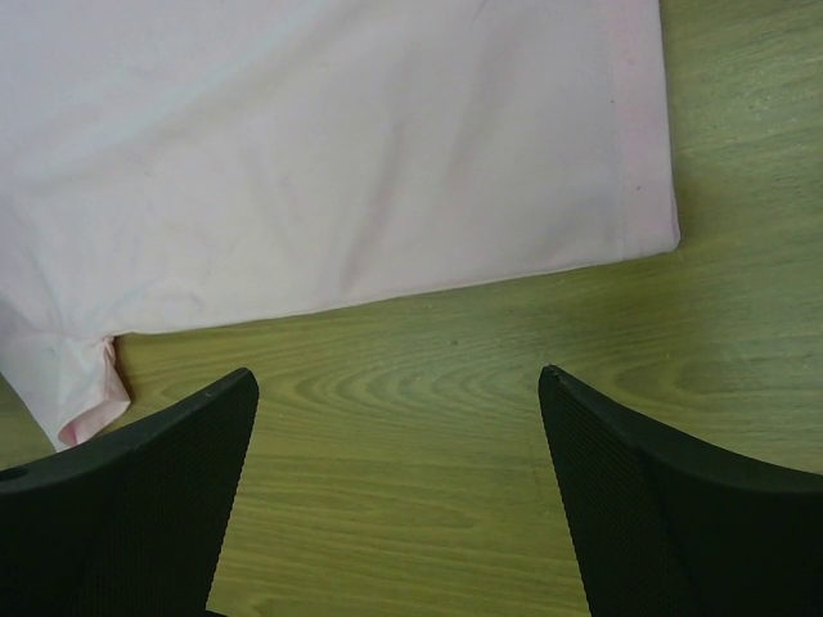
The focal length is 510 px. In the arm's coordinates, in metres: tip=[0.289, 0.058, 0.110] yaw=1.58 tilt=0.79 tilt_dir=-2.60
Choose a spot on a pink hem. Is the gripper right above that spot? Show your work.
Pink hem: at (414, 292)
Spot straight below the gripper: (498, 313)
Gap right in the picture ≈ -0.042 m
Gap up in the picture ≈ 0.007 m
Picture right, in the arm's axes = (cos(yaw), sin(yaw)) = (cos(1.58), sin(1.58)) = (-0.009, 1.000)
Picture up, in the arm's axes = (-sin(yaw), cos(yaw)) = (-1.000, -0.009)
Move = gap right × picture right + gap up × picture up = -0.042 × (-0.009, 1.000) + 0.007 × (-1.000, -0.009) = (-0.007, -0.042) m
New position = tip + move = (0.289, 0.058) + (-0.007, -0.042) = (0.282, 0.016) m
Length of the move = √((-0.007)² + (-0.042)²) = 0.043 m
Lined up (within 0.02 m)? 0.043 ≥ 0.02, so no
